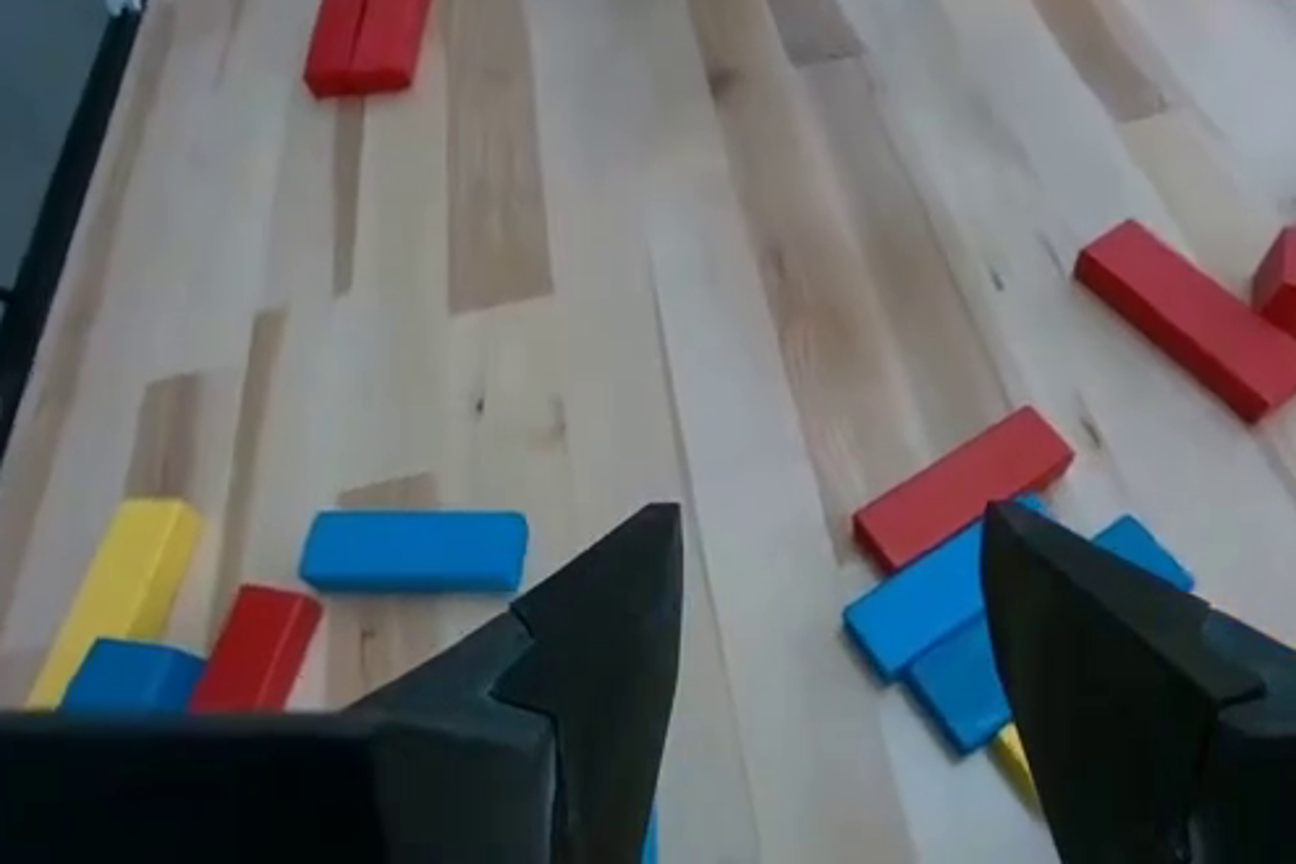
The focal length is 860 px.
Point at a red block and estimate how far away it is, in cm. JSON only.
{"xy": [1011, 459], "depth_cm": 29.0}
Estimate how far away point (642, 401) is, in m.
0.33
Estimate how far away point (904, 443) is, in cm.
31.3
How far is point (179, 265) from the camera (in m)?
0.39
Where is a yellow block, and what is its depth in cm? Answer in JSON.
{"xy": [121, 603], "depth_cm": 28.9}
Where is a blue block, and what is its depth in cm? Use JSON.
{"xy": [378, 551], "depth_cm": 29.0}
